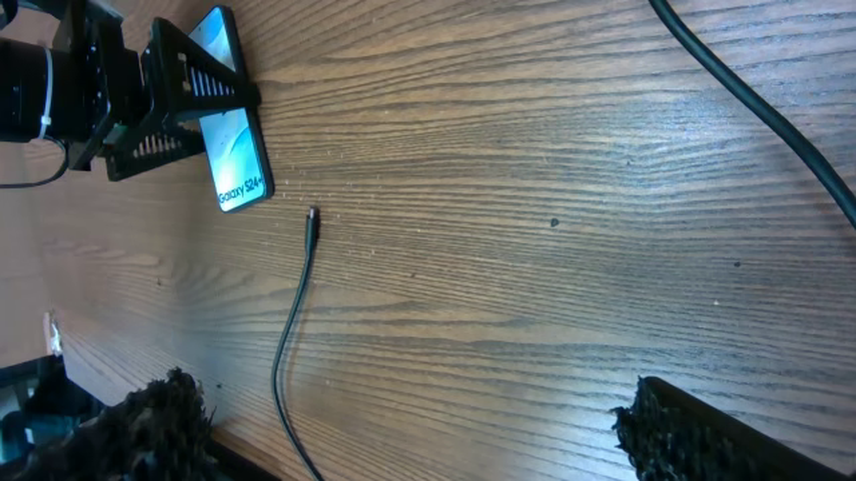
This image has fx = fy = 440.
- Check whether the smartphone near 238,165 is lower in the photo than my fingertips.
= no
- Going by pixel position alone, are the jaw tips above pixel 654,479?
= yes
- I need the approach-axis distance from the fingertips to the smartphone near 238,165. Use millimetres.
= 278
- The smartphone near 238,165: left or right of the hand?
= left
